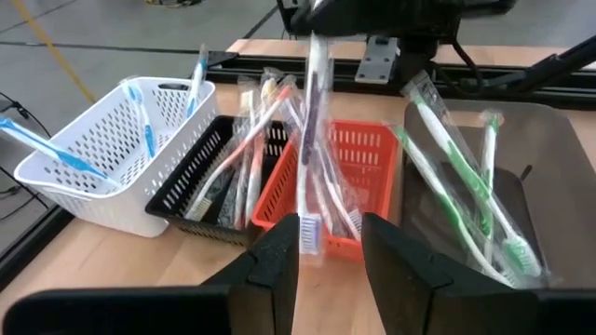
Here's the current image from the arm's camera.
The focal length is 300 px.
If the gripper needs to reach the blue toothbrush at (133,92), does it go left or right from the camera's viewpoint? Format: JSON
=> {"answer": "left"}
With respect to the blue toothbrush at (133,92), does a leftward slide of the gripper in the camera image move it toward it or away from it? Format: JSON
=> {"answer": "toward it"}
